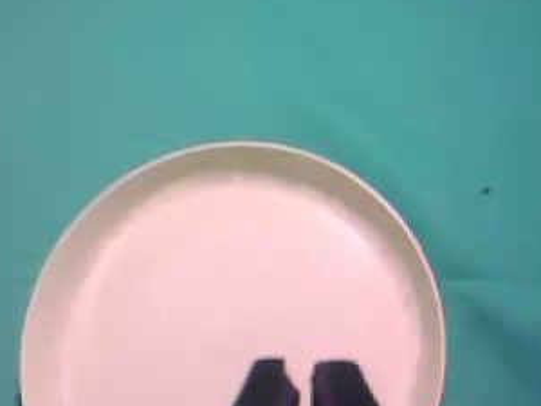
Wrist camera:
<question>Tell me: pixel x=338, y=387 or pixel x=511, y=76, which is nearer the camera?</question>
<answer>Pixel x=338, y=387, by the look of it.</answer>
<question>Tell me: pixel x=347, y=392 or pixel x=45, y=181, which is nearer the camera?</question>
<answer>Pixel x=347, y=392, by the look of it.</answer>
<question>how far apart pixel x=511, y=76 and pixel x=55, y=219
Answer in metres.</question>
<answer>Around 0.263 meters.</answer>
